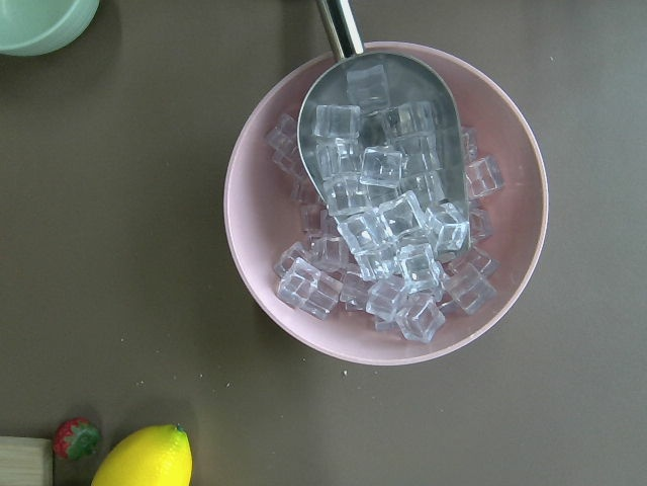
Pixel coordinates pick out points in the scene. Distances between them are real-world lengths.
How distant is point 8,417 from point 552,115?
523 millimetres

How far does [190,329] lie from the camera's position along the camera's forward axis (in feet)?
1.290

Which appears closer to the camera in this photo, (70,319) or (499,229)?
(499,229)

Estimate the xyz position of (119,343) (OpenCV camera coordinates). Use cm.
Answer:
(-17.4, 8.6, 39.6)

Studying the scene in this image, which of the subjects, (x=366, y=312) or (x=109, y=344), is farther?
(x=109, y=344)

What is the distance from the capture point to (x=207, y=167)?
393 mm

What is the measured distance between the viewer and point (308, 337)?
30.0 cm

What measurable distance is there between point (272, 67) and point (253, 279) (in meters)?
0.193

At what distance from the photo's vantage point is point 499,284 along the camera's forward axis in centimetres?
30.6

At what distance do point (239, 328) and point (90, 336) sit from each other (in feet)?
0.419

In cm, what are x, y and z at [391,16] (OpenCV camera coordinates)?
(5.5, -18.6, 38.7)

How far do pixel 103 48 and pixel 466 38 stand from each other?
305mm

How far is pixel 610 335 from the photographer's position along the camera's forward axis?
1.241 ft

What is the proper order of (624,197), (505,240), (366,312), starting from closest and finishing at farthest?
(505,240) < (366,312) < (624,197)

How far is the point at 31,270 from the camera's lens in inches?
15.72

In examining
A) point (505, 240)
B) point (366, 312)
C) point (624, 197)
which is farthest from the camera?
point (624, 197)

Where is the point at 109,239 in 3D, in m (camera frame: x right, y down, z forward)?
(-0.182, -0.002, 0.396)

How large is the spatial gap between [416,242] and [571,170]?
175 millimetres

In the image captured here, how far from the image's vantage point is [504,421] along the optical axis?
1.252 feet

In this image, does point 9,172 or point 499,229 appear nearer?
point 499,229

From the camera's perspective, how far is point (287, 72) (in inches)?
15.36

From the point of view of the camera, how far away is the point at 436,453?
15.12 inches

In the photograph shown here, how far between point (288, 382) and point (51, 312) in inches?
8.32
